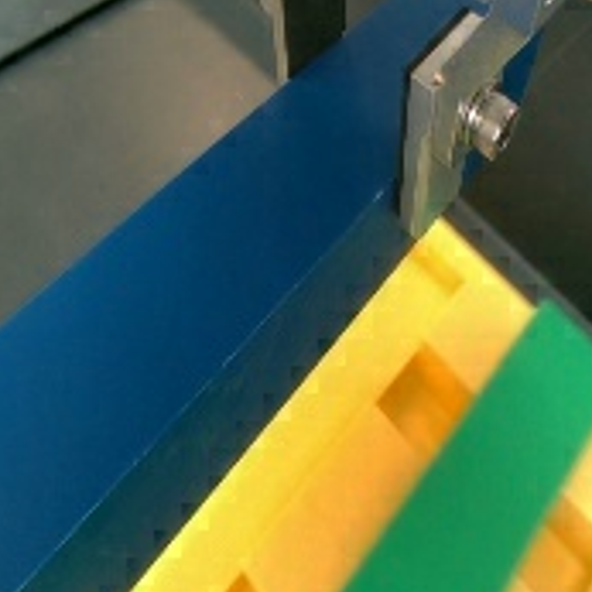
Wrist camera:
Does the camera see the point at column 142, row 299 from a shorter distance than the point at column 217, row 18?
yes
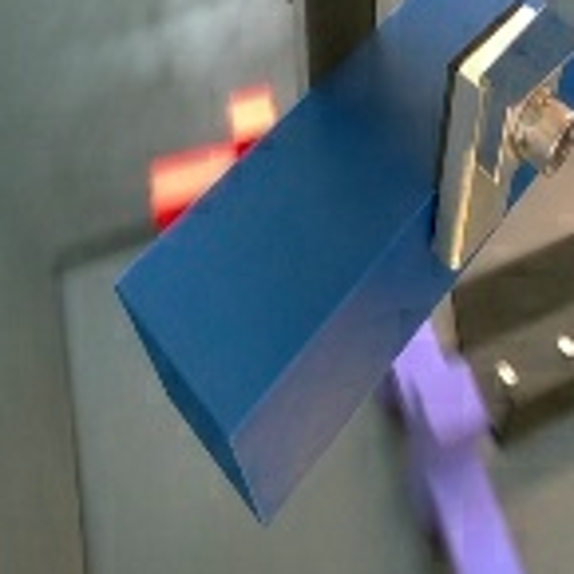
Does the camera see the point at column 465, row 338 from a shorter distance than the point at column 552, row 180?
yes
